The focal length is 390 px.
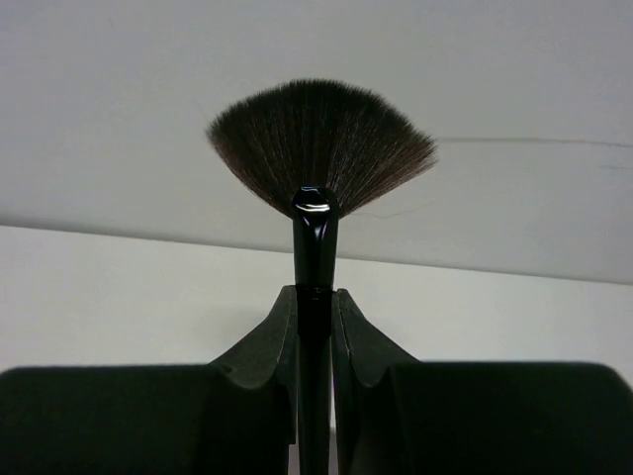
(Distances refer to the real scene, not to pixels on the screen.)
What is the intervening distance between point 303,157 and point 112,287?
342 millimetres

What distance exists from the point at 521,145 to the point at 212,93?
0.749 feet

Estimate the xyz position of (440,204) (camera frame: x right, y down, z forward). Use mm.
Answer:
(98, -32, 328)

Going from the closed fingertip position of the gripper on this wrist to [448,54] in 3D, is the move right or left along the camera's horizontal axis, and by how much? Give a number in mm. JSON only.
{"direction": "right", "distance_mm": 80}

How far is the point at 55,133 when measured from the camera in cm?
34.3

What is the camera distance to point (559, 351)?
315 millimetres

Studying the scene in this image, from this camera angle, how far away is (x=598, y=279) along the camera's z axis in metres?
0.360

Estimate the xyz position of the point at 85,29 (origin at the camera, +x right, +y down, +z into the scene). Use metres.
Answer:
(-0.166, -0.148, 0.267)

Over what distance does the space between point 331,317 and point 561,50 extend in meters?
0.219

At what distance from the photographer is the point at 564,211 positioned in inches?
12.26

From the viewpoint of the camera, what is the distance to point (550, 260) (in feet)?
1.161

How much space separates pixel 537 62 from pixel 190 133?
254 millimetres

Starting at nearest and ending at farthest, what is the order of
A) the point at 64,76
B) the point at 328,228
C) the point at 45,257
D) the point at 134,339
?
the point at 328,228 → the point at 64,76 → the point at 134,339 → the point at 45,257

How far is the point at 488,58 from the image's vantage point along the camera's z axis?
0.777 feet

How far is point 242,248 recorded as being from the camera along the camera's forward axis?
41.3cm

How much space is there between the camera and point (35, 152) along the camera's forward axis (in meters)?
0.366

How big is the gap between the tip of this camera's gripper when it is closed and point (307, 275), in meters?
0.022

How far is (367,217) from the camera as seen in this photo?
35.2cm

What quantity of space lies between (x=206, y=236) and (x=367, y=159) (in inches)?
12.86

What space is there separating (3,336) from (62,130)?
196mm

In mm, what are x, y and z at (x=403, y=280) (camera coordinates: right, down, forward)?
(75, 36, 370)

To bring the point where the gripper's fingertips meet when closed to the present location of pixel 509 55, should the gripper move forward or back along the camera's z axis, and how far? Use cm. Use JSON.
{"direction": "forward", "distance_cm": 8.4}

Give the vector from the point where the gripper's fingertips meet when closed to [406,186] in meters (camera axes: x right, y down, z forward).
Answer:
(0.071, -0.067, 0.171)

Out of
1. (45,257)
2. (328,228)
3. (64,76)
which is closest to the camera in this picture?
(328,228)

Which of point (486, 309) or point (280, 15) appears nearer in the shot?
point (280, 15)

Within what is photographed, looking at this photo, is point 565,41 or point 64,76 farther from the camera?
point 64,76
